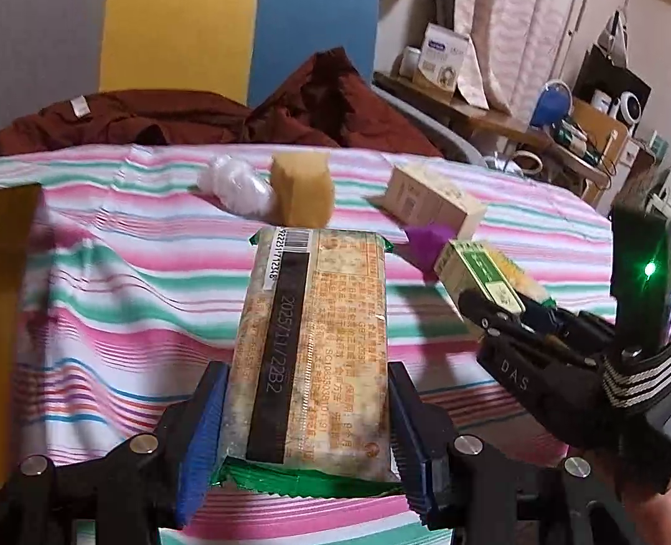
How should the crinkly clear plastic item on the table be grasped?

Gently, with light pressure

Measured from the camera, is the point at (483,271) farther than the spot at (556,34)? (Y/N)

N

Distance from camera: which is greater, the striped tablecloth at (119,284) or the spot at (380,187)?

spot at (380,187)

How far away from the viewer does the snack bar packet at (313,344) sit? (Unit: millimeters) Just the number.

117

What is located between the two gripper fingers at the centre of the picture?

A wrapped food packet

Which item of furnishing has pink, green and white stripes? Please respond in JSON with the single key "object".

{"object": "tablecloth"}

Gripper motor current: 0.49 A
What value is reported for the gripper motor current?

0.49 A

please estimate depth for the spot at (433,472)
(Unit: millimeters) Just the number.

71

